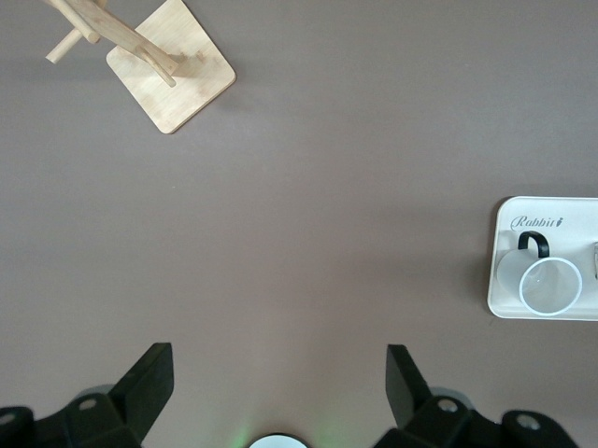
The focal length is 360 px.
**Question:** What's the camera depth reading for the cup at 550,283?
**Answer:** about 0.604 metres

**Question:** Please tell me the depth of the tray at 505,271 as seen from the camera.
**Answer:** about 0.612 metres

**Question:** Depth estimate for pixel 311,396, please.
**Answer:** about 0.701 metres

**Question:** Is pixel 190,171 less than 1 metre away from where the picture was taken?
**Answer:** yep

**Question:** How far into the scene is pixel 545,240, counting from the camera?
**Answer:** about 0.566 metres

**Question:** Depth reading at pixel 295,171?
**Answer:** about 0.628 metres

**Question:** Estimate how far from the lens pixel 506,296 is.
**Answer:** about 0.650 metres

